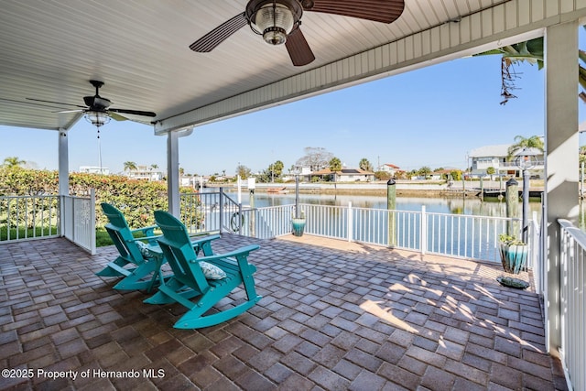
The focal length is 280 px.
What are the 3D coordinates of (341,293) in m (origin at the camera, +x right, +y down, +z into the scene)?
(0.53, 1.08, 3.10)

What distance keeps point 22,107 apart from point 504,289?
8529 millimetres

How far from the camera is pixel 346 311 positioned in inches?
104

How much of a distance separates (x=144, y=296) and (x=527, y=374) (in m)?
3.36

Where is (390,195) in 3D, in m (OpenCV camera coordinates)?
(2.30, 0.00, 6.62)

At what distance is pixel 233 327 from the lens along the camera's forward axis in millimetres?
2391

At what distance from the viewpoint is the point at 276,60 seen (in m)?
3.69

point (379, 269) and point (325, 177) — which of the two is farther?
point (325, 177)

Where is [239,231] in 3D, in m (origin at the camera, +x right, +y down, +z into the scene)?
(-1.28, 0.85, 6.69)

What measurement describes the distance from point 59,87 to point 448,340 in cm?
622

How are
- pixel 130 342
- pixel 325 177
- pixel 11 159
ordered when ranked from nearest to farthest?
pixel 130 342 < pixel 11 159 < pixel 325 177

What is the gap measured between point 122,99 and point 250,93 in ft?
8.00

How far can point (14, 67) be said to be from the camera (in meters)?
3.75

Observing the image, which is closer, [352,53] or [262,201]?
[352,53]

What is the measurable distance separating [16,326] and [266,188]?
2393 centimetres

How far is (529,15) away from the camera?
2.28 metres

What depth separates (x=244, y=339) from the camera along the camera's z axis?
86.7 inches

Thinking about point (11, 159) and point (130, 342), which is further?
point (11, 159)

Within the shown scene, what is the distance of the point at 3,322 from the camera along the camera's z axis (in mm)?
2463

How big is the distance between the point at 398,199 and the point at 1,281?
22087 mm

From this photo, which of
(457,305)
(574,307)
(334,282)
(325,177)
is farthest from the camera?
(325,177)

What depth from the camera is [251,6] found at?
182 cm

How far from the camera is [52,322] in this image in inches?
96.8
